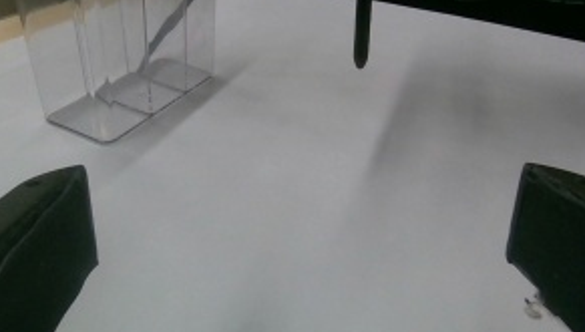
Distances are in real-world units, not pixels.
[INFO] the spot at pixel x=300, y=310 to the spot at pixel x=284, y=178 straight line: 3.6 in.
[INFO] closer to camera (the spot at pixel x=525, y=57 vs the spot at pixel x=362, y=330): The spot at pixel x=362, y=330.
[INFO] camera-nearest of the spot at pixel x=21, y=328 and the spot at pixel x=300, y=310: The spot at pixel x=21, y=328.
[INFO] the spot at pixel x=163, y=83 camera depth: 11.6 in.
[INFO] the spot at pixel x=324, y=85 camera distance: 14.4 in.
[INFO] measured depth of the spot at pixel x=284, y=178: 10.3 in.
